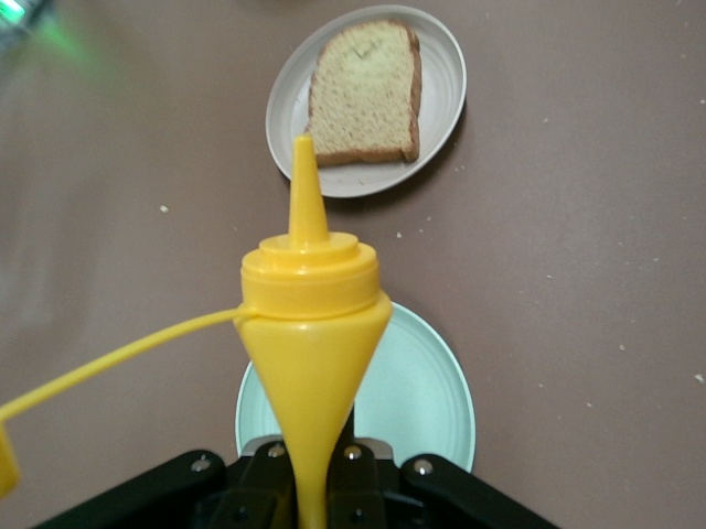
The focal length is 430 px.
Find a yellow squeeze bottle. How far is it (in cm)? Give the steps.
Position in the image: (317, 300)
Endpoints: (248, 352), (390, 307)
Apparent span = sqrt((390 - 248)^2 + (352 - 307)^2) = 149 px
Physical span: about 4.0 cm
Distance = focal length * physical span / apparent span = 430 * 4.0 / 149 = 11.5 cm
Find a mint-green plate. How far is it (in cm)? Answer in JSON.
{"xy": [413, 401], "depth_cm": 33.3}
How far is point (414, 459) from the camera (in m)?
0.114
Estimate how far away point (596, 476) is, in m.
0.283
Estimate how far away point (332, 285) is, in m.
0.108
